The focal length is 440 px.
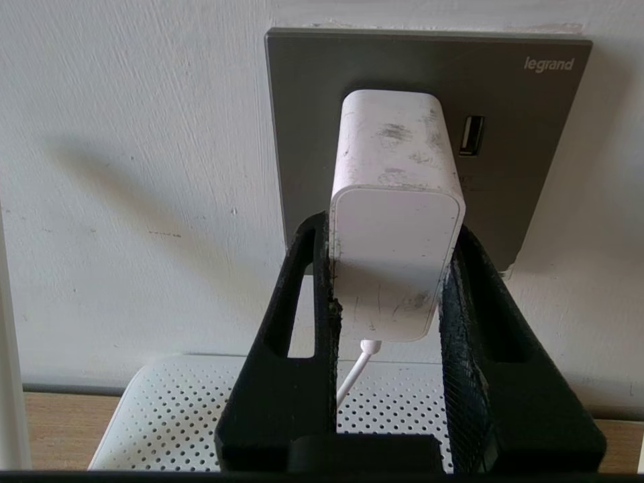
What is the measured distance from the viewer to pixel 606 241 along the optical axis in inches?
5.94

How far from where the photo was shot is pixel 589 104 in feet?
0.410

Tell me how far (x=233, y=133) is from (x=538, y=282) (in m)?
0.125

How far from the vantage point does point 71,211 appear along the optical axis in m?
0.173

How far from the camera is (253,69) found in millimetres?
130

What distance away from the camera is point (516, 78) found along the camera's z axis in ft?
0.382

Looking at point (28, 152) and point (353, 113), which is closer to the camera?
point (353, 113)

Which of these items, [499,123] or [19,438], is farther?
[19,438]

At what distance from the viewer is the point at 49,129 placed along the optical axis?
15.1cm

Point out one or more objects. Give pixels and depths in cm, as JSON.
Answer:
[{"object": "router", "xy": [183, 416], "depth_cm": 18.9}, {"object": "adapter", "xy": [394, 221], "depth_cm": 9.9}, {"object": "socket", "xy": [518, 121], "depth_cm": 12.3}]

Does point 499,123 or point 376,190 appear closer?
point 376,190

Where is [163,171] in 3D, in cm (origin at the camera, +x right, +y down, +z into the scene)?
(-5.5, -2.5, 15.7)

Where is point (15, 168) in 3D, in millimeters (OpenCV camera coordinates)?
(-109, -26, 162)

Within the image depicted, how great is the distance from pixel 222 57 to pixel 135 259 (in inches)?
3.78

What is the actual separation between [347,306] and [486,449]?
5.4 cm

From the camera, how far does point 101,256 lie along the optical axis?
18.7 cm

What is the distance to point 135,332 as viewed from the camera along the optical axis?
0.214 metres

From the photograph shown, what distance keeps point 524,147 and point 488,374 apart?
79 millimetres
